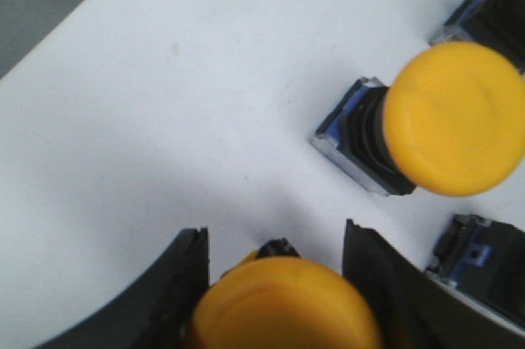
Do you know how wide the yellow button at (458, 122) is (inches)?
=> 1.5
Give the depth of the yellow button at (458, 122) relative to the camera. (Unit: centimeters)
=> 10.9
